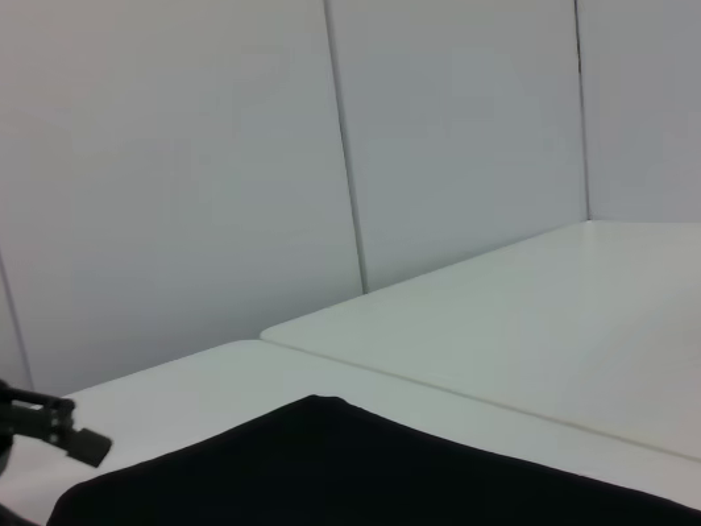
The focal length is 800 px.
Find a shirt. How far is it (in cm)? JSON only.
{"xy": [405, 524], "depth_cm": 43.8}
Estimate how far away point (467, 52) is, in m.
1.033
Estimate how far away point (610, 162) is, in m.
1.132
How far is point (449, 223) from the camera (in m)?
1.062
